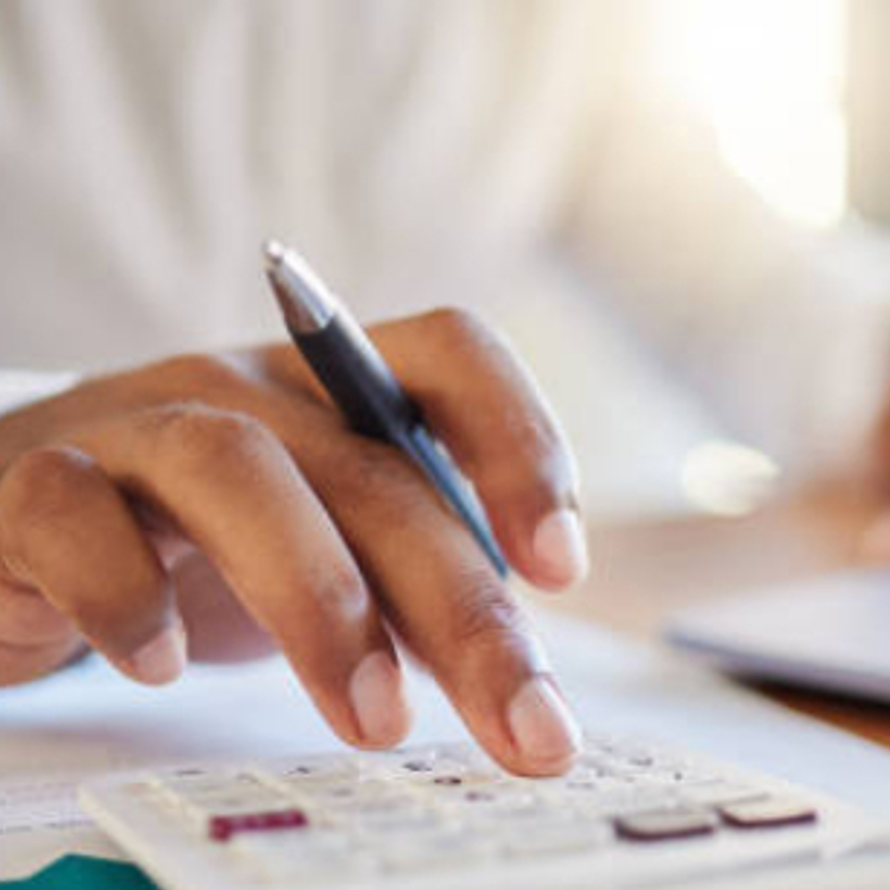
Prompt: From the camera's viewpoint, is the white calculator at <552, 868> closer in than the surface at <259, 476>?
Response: yes

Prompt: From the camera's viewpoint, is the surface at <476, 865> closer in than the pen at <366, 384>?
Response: yes

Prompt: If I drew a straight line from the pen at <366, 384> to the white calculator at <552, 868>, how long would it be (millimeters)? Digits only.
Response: 161

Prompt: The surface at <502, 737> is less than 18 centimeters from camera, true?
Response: no

